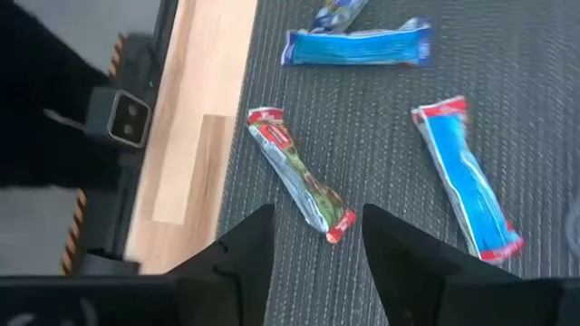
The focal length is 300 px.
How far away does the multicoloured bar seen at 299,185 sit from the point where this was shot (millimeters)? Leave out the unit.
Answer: 250
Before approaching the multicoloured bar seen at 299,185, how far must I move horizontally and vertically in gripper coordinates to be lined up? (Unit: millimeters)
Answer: 4 to the left / 48 down
